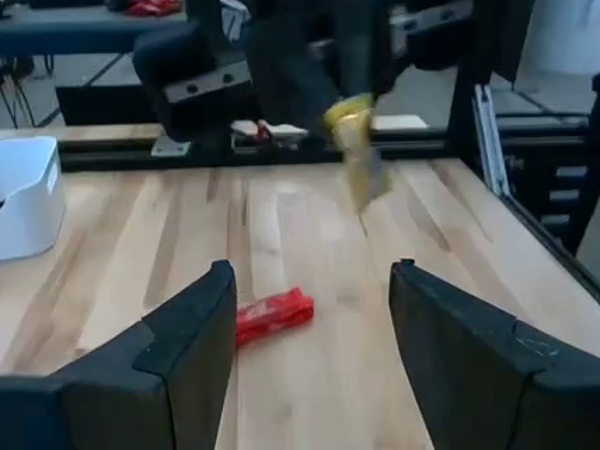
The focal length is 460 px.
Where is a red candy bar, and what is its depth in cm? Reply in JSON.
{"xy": [272, 313], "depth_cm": 37.5}
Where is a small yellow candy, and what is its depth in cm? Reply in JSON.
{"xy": [356, 156], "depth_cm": 19.1}
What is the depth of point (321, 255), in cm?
46.7
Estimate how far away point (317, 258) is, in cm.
46.3
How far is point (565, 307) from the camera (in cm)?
39.5
